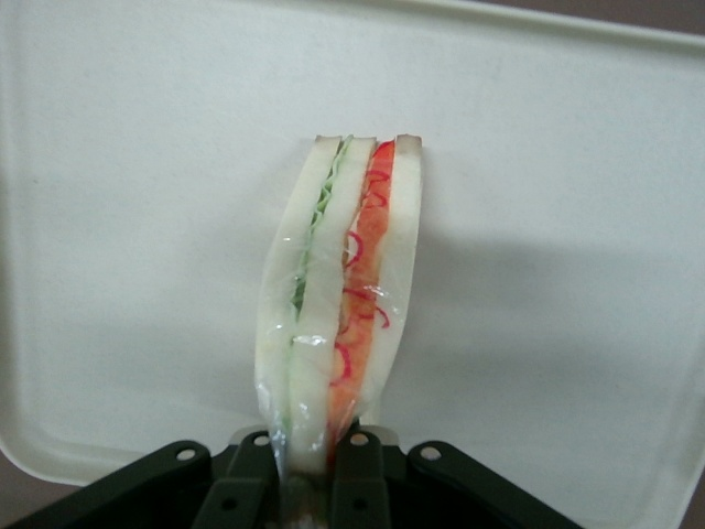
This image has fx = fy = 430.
Operator: Out of the surface at (300, 248) and the surface at (325, 157), which is closer in?
Robot: the surface at (300, 248)
Operator: What's the spatial distance between the surface at (325, 157) and the surface at (300, 248)? (in centimeters)
Robot: 5.1 cm
Operator: Can you tell how far the surface at (355, 268) is from the camera? (in centimeters)
Robot: 13.9 cm
Operator: Distance of the surface at (603, 336) relative to the surface at (532, 158)? (in centimeters)
Robot: 9.9 cm
Operator: Give me the range from the camera to the surface at (532, 158). (in centimeters)
Robot: 19.7 cm
Operator: I'd like the distance from the camera to the surface at (603, 336). (in centimeters)
Robot: 21.7 cm
